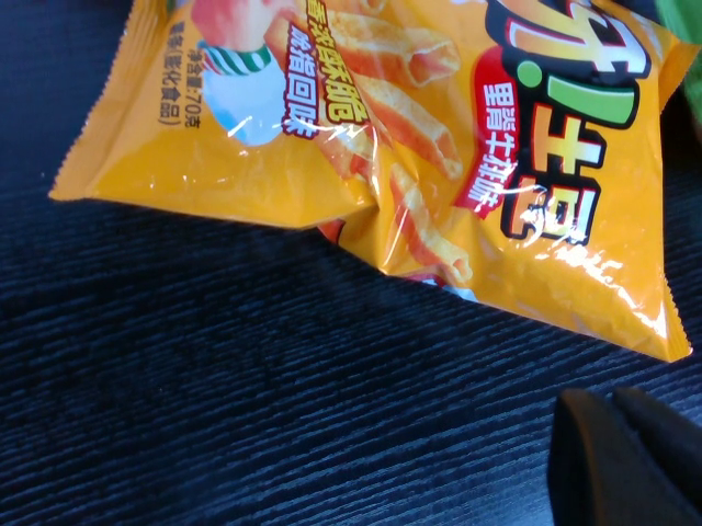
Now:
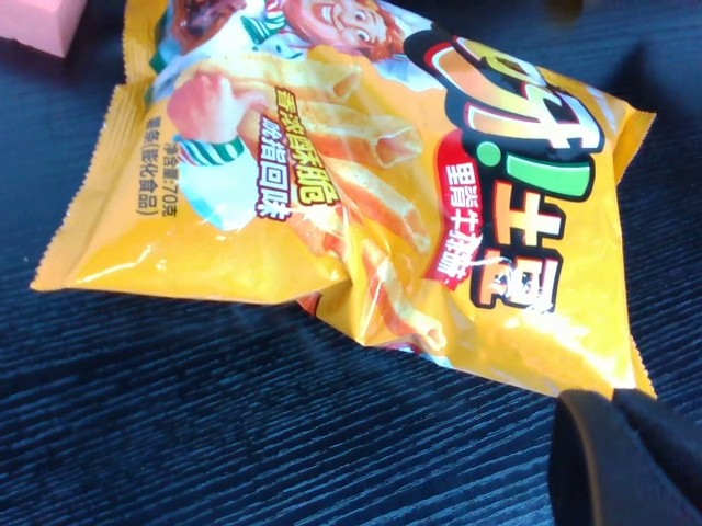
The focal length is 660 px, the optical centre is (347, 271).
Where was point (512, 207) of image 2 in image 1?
[551, 132]
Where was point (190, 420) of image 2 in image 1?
[208, 344]
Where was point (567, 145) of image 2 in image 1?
[612, 68]
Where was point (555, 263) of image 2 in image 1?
[592, 193]
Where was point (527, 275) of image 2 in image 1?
[562, 205]
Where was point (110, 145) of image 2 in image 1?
[130, 53]
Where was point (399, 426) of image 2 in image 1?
[418, 360]
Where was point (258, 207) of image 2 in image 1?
[284, 123]
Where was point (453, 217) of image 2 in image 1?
[488, 141]
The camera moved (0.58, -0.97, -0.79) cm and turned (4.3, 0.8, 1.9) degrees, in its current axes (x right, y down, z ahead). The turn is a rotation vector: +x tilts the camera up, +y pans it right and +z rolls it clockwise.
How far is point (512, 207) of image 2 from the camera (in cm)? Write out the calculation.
Match in image 1: (551, 132)
Lens distortion: small
Corrected for the turn = (551, 132) rotated by (-4.3, -0.8, -1.9) degrees = (535, 177)
Parallax in y = 177 - 207 = -30 px
Pixels from centre = 177 - 271 = -94 px
Depth = (focal length · move down - pixels from centre · move ahead) / parallax = (660 · (-0.97) - (-94) · (-0.79)) / (-30) = (-640.2 - 74.26) / (-30) = -714.46 / (-30) = 23.8 cm
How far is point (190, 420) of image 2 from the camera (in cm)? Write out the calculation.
Match in image 1: (208, 344)
Lens distortion: small
Corrected for the turn = (208, 344) rotated by (-4.3, -0.8, -1.9) degrees = (200, 400)
Parallax in y = 400 - 420 = -20 px
Pixels from centre = 400 - 271 = 129 px
Depth = (focal length · move down - pixels from centre · move ahead) / parallax = (660 · (-0.97) - 129 · (-0.79)) / (-20) = (-640.2 - (-101.91)) / (-20) = -538.29 / (-20) = 26.9 cm
